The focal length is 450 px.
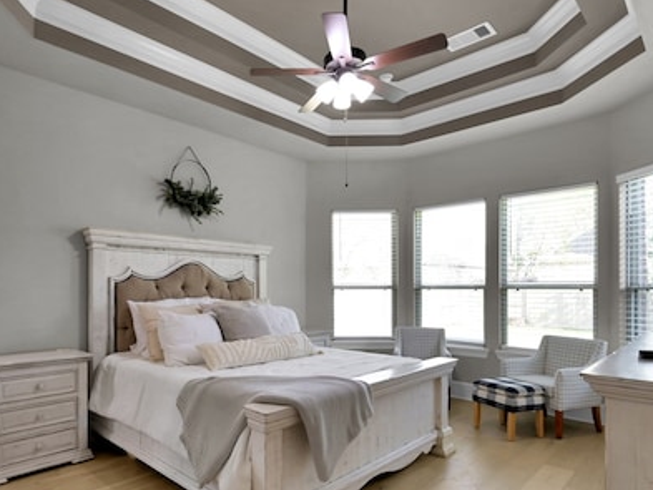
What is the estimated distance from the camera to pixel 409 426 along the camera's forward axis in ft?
9.57

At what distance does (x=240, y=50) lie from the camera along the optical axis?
11.5ft

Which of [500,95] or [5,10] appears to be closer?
[5,10]

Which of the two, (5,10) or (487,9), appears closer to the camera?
(5,10)

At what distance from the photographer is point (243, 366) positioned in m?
2.80

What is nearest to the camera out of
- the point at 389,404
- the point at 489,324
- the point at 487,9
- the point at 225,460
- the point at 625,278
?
the point at 225,460

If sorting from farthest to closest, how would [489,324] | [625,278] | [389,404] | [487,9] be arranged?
[489,324]
[625,278]
[487,9]
[389,404]

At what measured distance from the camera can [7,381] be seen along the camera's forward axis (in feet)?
7.86

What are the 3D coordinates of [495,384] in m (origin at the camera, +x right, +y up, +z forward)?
(1.33, -1.14, 3.81)

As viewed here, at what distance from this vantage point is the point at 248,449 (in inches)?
76.3

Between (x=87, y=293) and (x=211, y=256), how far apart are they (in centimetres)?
120

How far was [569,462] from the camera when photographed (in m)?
3.22

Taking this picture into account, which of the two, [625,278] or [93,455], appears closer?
[93,455]

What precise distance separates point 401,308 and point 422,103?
2.17 m

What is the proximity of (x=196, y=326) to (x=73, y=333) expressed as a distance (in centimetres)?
98

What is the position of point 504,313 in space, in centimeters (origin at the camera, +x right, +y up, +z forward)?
(175, -72, 488)

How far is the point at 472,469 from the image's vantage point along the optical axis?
3002 mm

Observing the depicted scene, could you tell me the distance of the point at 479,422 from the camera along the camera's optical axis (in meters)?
3.90

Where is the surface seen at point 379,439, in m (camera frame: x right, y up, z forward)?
(0.30, -1.14, 2.62)

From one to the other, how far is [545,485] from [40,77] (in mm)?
4217

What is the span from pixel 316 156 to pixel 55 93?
2.79m

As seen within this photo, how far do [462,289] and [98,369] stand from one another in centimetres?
373

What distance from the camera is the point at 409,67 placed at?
418cm
